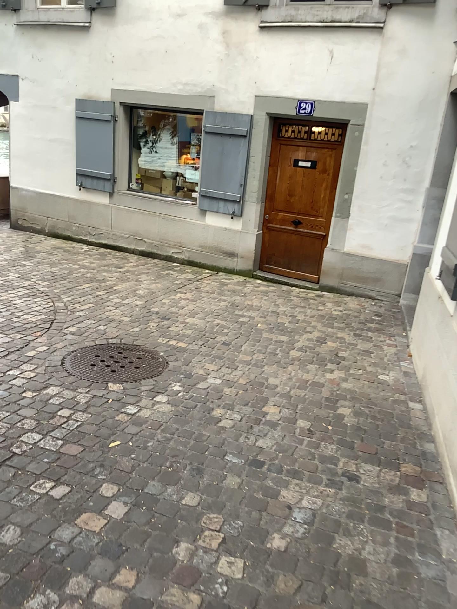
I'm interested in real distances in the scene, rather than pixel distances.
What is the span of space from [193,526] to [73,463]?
0.69 m

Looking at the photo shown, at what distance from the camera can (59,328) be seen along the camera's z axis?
4.16 meters

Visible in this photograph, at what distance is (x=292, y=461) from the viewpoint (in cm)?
256

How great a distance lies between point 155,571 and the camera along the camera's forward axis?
1.77 meters

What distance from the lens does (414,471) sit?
8.39ft

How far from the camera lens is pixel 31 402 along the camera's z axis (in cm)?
292

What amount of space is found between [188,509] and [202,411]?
3.00 feet

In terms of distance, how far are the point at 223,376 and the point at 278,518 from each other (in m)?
1.52

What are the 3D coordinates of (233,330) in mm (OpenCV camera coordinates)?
(50, 293, 4508)

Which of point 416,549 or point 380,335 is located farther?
point 380,335

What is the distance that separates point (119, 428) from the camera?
273cm

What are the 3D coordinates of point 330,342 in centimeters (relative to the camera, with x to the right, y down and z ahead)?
(90, 39, 443)

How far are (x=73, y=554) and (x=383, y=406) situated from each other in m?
2.14

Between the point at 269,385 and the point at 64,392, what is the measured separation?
1333 mm

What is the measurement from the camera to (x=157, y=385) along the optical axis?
3324 mm

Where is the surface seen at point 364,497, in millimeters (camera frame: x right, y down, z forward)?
(623, 910, 2309)

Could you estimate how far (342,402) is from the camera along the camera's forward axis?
330cm

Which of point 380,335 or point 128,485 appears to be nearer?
point 128,485

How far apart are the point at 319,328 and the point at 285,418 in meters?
1.91

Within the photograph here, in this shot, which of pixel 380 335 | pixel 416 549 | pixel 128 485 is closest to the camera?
pixel 416 549

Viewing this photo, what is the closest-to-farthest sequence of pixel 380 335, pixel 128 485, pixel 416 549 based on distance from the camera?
1. pixel 416 549
2. pixel 128 485
3. pixel 380 335

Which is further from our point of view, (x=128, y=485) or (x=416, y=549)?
(x=128, y=485)

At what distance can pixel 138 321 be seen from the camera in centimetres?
453
